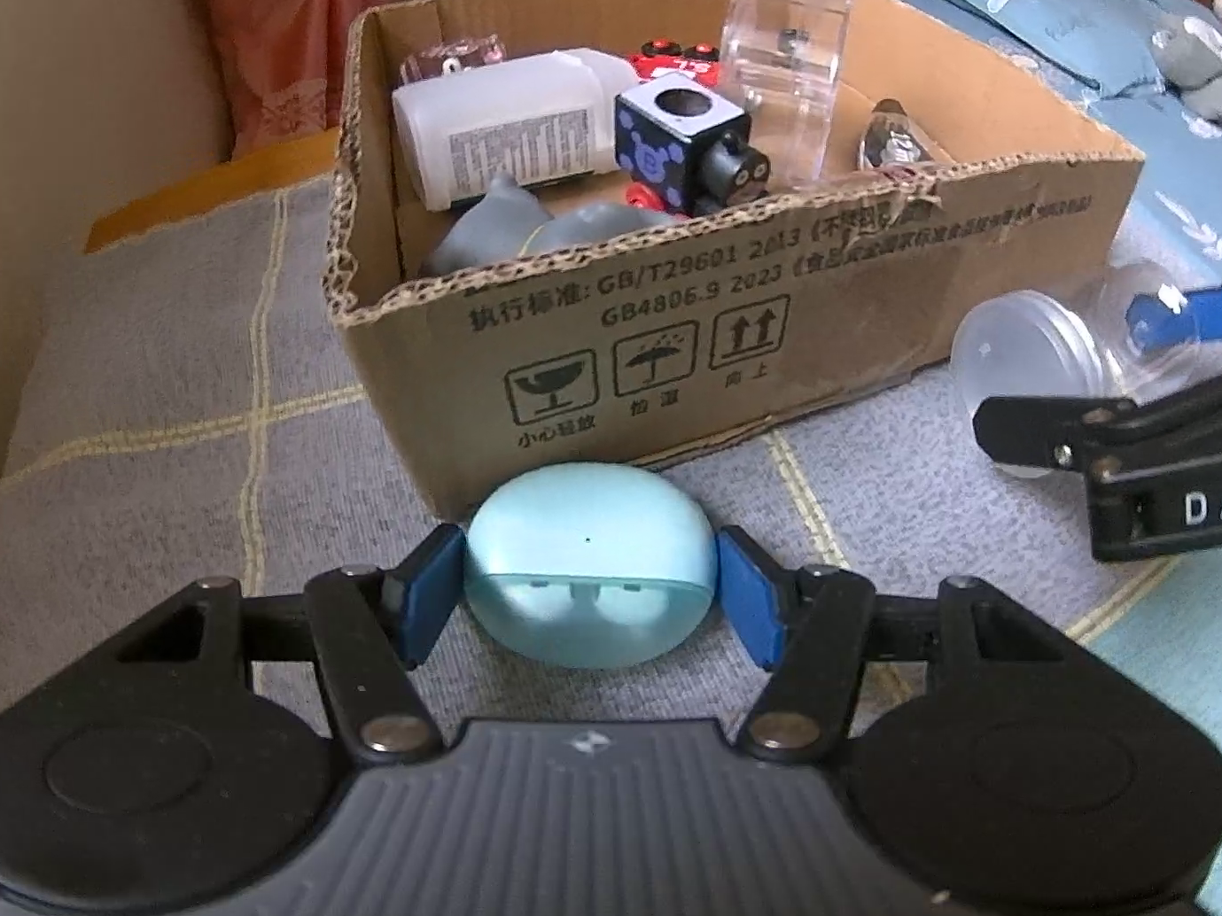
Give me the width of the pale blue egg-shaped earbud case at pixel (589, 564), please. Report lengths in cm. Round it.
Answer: The width of the pale blue egg-shaped earbud case at pixel (589, 564) is 5 centimetres.
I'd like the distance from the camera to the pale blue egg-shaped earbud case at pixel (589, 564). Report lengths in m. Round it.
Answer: Relative to the camera, the pale blue egg-shaped earbud case at pixel (589, 564) sits at a depth of 0.13 metres.
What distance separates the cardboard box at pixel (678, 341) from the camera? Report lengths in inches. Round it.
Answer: The camera sees the cardboard box at pixel (678, 341) at a depth of 6 inches.
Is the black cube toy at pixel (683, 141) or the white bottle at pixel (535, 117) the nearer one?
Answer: Measured from the camera, the closer of the black cube toy at pixel (683, 141) and the white bottle at pixel (535, 117) is the black cube toy.
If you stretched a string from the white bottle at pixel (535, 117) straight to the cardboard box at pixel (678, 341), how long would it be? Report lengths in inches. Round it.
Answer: The Euclidean distance from the white bottle at pixel (535, 117) to the cardboard box at pixel (678, 341) measures 4 inches.
